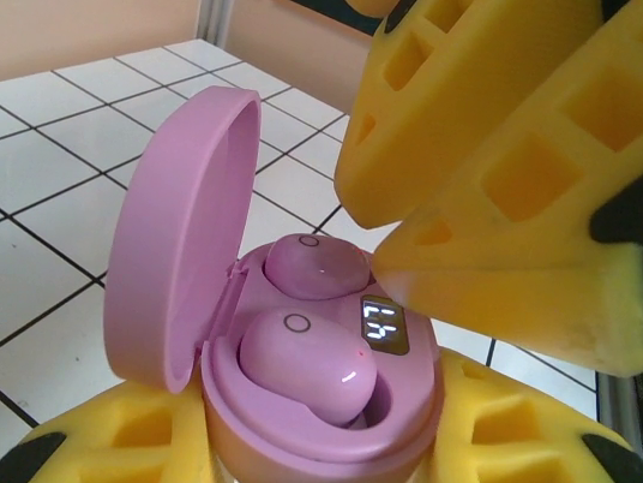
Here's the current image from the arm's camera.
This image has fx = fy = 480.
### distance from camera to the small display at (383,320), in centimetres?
8.6 cm

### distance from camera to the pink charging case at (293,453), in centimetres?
6.2 cm

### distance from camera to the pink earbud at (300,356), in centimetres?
6.8 cm

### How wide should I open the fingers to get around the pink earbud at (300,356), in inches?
0.5 in

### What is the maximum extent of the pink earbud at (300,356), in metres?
0.020 m

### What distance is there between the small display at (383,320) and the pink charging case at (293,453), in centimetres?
3.1 cm

